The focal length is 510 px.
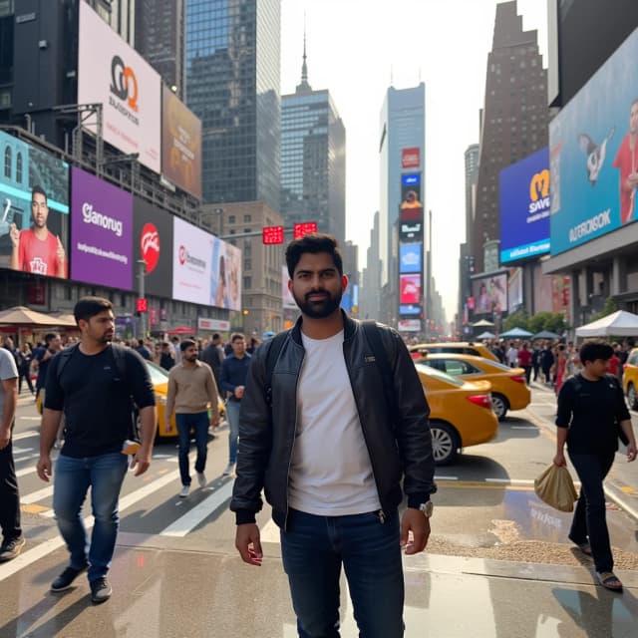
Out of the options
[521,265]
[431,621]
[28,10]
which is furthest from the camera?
[521,265]

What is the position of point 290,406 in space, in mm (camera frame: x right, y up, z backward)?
(-116, -355, -2080)

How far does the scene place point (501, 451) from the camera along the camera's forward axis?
28.0 ft

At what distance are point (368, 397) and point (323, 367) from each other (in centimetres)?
23

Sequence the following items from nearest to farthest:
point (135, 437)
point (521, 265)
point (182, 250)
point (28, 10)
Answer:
point (135, 437) → point (28, 10) → point (182, 250) → point (521, 265)

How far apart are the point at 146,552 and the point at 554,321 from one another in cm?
5286

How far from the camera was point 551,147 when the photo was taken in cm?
4450

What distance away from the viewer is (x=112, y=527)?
11.8ft

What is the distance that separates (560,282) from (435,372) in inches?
2479

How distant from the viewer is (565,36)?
4434 cm

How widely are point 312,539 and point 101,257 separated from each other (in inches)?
1515

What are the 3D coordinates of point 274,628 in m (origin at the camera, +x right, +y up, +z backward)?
(-0.27, -1.90, -3.13)

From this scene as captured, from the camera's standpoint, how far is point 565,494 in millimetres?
4262

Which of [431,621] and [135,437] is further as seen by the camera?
[135,437]

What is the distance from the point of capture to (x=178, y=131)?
5519 cm

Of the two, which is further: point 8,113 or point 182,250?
point 182,250

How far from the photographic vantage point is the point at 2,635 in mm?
3068

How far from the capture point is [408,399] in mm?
2096

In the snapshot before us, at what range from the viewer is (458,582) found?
3.70 m

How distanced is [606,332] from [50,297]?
32.3 metres

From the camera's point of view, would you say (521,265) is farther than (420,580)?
Yes

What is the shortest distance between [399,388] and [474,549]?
301cm

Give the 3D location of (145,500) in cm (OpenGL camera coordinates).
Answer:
(-199, -208, -585)
